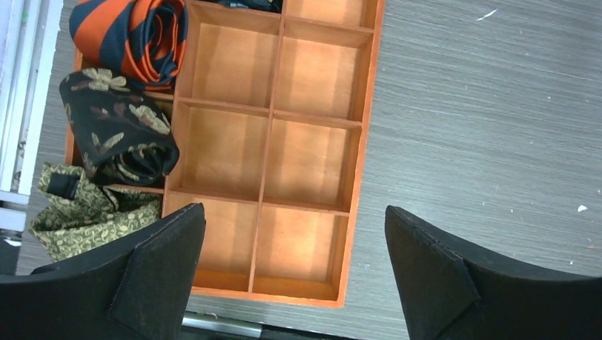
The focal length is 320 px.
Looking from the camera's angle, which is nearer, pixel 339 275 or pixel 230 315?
pixel 339 275

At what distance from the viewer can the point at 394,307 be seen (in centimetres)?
34.9

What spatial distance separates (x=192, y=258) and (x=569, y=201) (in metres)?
0.412

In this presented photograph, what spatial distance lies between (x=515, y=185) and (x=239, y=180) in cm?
30.0

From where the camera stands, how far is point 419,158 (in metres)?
0.342

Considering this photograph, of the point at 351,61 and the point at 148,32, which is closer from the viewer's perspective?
the point at 148,32

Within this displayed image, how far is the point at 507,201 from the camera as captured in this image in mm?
351

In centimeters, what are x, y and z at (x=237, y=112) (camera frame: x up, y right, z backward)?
(5.6, -6.3, -31.8)

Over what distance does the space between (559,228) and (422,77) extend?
0.756 ft

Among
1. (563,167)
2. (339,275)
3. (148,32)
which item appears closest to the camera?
(148,32)

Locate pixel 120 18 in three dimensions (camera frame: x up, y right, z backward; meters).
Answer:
(0.110, -0.131, -0.230)

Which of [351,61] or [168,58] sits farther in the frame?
[351,61]

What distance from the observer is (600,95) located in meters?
0.351

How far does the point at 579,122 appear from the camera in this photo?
35.1cm

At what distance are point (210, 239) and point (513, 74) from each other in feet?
1.201

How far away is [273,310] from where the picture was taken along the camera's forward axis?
0.341m

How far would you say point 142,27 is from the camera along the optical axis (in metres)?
0.232

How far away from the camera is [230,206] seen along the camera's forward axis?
328mm

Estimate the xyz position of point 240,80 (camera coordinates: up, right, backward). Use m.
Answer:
(0.090, -0.061, -0.322)

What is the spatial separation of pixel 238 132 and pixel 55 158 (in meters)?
0.188

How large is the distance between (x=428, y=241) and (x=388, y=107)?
0.259 m

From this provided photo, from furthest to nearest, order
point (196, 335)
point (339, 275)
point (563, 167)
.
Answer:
point (563, 167) → point (196, 335) → point (339, 275)

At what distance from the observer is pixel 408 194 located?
0.343 meters
